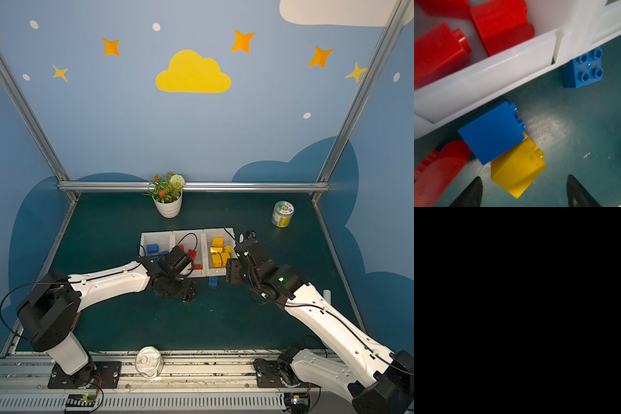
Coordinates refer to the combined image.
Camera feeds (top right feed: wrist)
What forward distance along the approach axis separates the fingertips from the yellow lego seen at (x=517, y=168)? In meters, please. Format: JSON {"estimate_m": 0.007}
